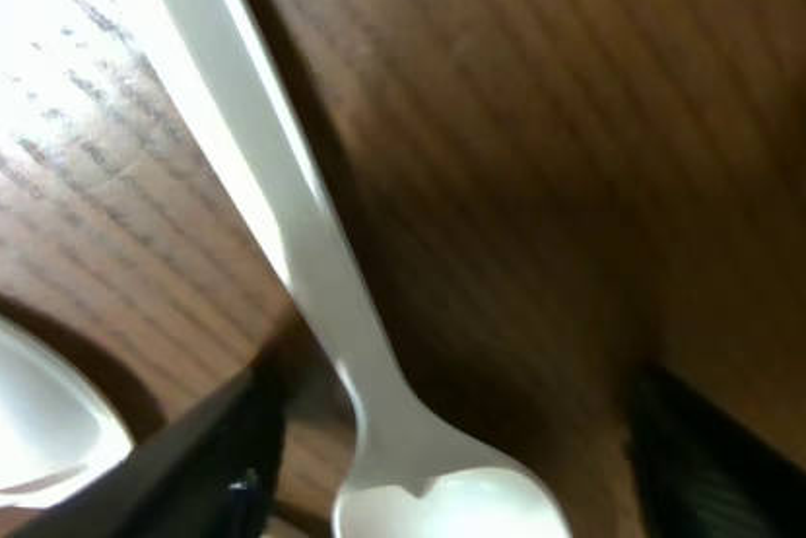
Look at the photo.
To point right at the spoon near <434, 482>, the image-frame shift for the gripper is down.
